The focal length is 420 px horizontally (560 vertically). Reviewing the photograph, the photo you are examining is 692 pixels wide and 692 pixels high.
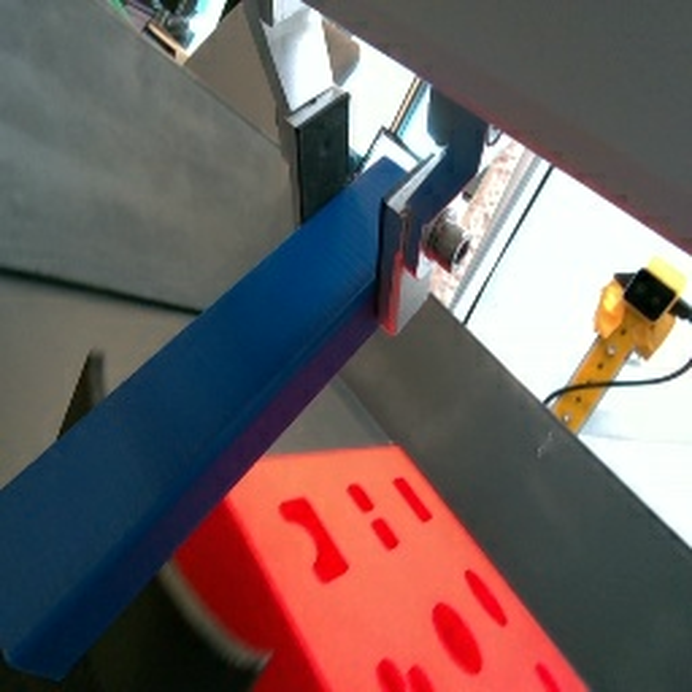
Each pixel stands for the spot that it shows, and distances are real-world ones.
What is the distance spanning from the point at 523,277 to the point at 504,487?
0.969ft

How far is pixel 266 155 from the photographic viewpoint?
58.6 cm

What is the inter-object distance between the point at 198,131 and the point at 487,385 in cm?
41.3

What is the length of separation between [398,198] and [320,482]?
194 millimetres

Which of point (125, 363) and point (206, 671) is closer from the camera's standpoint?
point (206, 671)

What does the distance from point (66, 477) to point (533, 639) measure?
329 mm

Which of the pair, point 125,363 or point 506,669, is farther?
point 125,363

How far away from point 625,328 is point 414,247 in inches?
20.34

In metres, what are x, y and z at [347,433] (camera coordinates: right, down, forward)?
(0.010, 0.076, 0.487)

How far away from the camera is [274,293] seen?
4.90 inches

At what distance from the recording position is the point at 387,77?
2912mm

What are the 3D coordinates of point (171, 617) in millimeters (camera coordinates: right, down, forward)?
(-58, 71, 145)

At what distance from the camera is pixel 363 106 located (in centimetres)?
297.1

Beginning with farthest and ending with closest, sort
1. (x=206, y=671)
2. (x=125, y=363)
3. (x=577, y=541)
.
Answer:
(x=577, y=541)
(x=125, y=363)
(x=206, y=671)

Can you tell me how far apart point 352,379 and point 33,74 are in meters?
0.417

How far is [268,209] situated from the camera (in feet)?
1.894

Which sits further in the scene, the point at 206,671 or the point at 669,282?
the point at 669,282

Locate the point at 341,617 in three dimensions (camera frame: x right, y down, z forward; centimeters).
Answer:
(0.2, 9.9, 20.3)

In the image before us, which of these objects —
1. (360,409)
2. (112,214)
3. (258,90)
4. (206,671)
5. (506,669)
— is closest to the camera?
(206,671)

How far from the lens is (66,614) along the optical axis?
0.288 ft

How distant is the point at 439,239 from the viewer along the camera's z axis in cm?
11.5

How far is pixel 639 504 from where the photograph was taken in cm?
44.8

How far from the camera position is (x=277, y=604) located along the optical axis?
0.188 m
